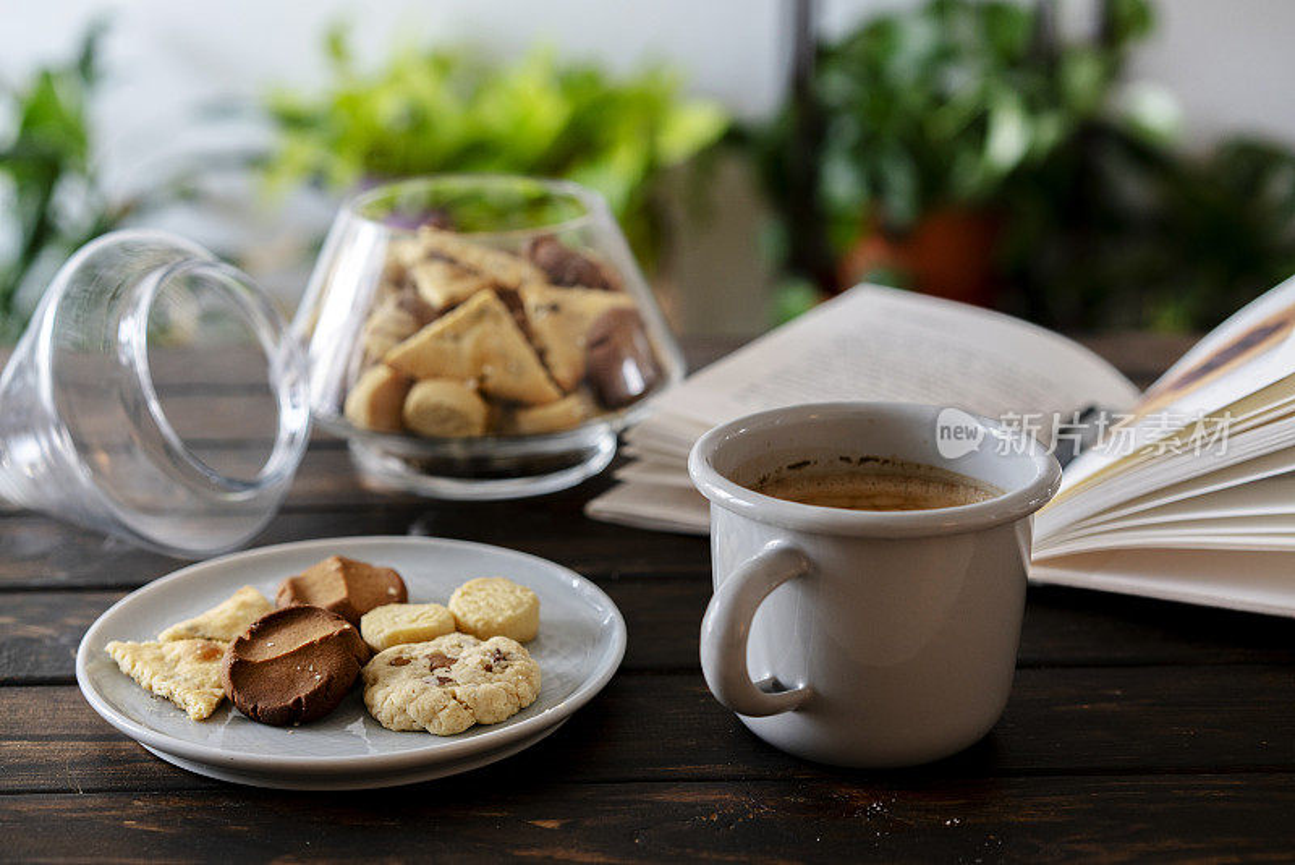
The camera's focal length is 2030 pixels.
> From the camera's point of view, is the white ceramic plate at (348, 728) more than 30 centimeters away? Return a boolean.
True
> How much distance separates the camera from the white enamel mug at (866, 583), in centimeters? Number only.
54.0
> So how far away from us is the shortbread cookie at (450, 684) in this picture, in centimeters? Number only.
56.6
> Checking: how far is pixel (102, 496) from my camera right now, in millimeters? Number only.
675
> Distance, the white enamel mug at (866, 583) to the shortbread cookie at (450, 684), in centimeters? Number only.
12.0
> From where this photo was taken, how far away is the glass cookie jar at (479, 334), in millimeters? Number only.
716
